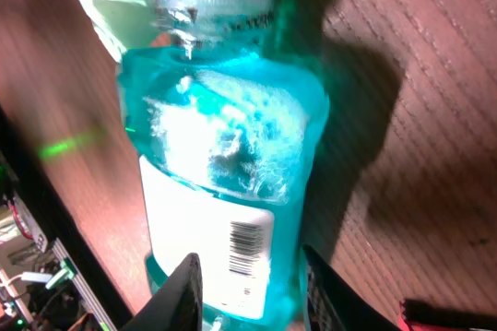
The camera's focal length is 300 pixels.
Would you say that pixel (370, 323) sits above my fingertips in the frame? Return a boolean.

false

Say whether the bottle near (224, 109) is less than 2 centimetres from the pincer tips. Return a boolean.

false

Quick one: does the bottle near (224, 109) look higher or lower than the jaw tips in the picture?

higher

